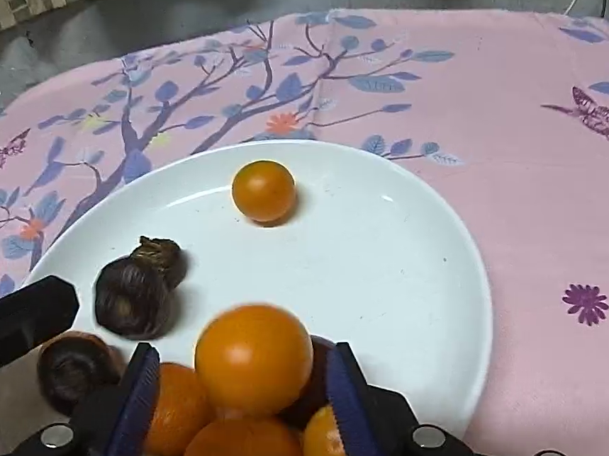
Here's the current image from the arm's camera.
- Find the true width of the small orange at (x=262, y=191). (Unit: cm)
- 4 cm
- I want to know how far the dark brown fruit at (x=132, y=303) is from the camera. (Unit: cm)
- 22 cm
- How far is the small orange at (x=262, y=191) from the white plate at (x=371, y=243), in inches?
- 3 in
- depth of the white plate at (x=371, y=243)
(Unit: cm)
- 24 cm
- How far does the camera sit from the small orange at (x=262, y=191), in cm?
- 25 cm
